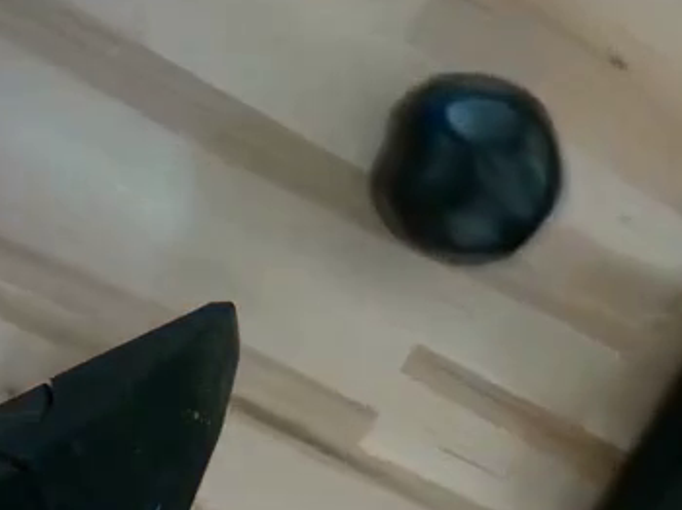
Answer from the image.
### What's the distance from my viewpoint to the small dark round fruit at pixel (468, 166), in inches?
6.8 in

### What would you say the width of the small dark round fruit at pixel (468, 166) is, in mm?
53 mm

